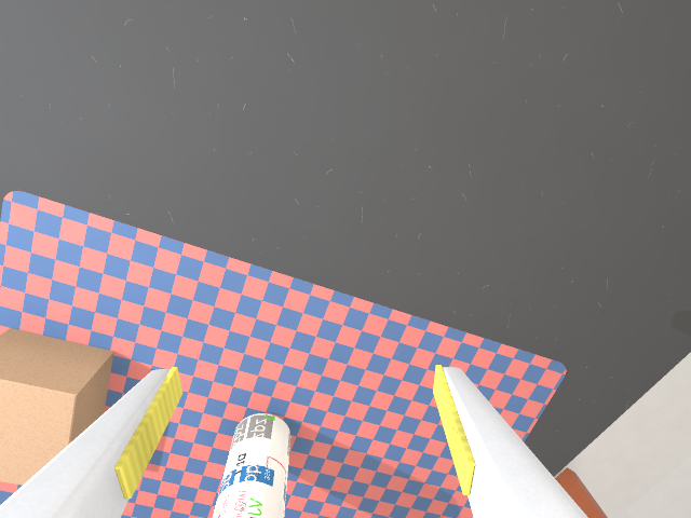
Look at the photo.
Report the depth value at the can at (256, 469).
12.8 inches.
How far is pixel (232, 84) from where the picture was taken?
11.7 inches.
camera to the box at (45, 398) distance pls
11.9 inches.
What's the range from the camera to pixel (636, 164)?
13.2 inches.
